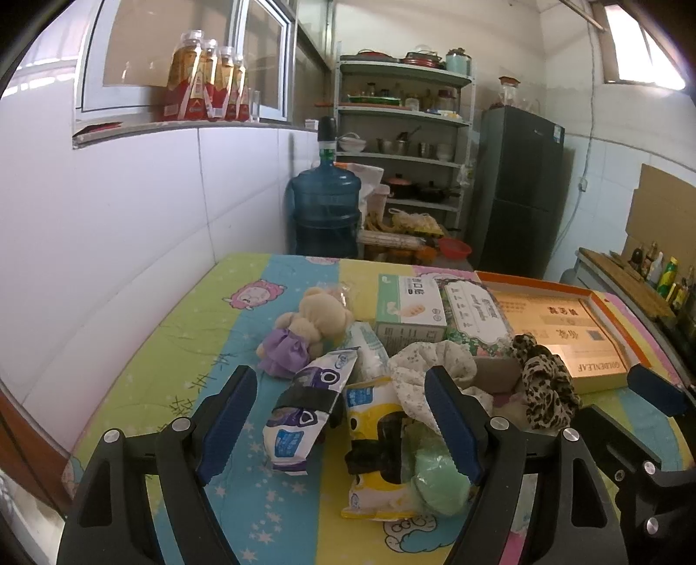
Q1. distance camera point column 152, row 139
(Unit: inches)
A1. It's about 9.9 inches away.

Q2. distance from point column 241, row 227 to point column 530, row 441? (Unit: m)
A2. It's about 0.652 meters.

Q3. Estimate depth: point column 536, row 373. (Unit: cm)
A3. It's 14.8 centimeters away.

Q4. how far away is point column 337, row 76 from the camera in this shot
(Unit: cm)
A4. Roughly 137.5 centimeters.

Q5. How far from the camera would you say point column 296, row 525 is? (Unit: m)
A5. The depth is 0.136 meters.

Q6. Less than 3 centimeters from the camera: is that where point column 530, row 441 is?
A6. No.

